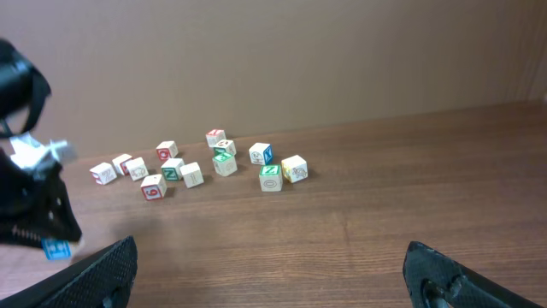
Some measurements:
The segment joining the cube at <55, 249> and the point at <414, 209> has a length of four hundred fifty-two millimetres.
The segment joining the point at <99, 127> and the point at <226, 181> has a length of three hundred seventy-one millimetres.
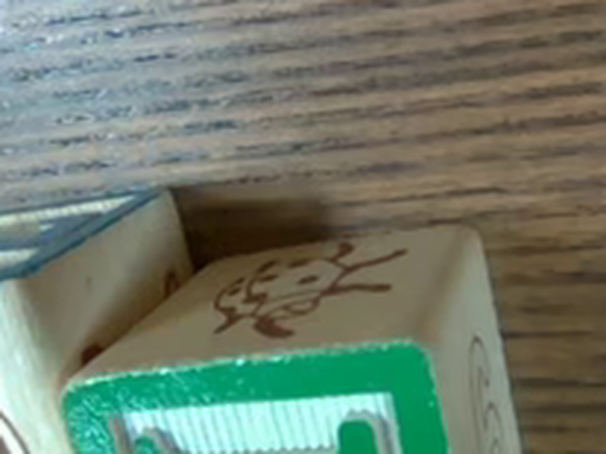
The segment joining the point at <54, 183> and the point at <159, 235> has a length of sixteen millimetres.
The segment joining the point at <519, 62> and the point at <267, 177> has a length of twenty-seven millimetres.
